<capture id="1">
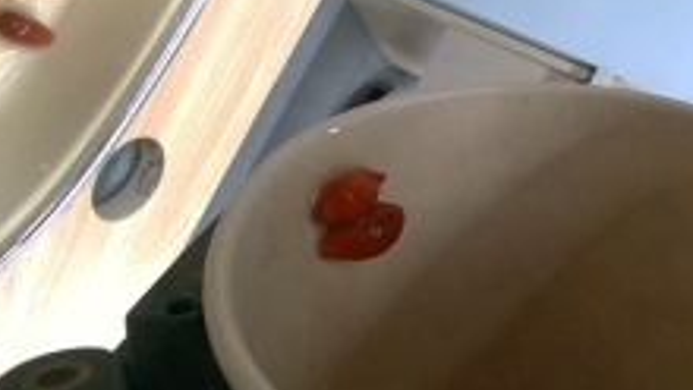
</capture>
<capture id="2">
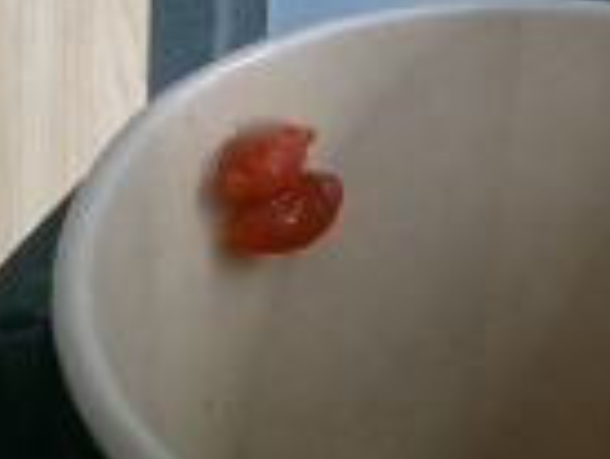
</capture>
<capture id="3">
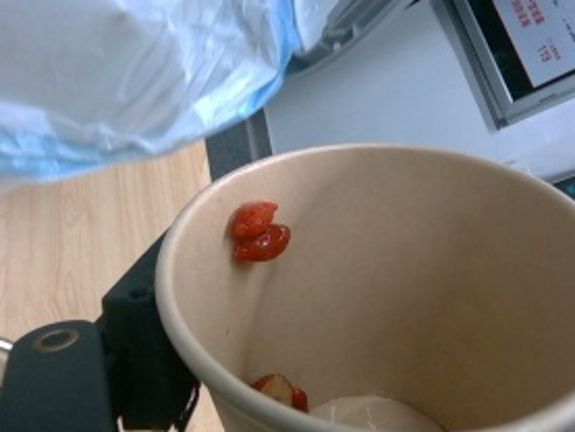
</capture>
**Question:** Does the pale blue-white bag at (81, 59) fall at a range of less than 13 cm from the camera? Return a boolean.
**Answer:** false

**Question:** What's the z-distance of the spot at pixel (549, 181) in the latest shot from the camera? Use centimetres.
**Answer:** Around 158.0 cm.

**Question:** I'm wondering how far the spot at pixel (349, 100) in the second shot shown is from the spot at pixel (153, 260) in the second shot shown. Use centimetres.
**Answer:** Around 2.9 cm, point to point.

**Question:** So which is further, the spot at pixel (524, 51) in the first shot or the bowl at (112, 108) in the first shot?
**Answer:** I think the spot at pixel (524, 51) in the first shot.

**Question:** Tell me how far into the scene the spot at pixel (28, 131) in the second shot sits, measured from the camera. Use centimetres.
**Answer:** The depth is 42.6 cm.

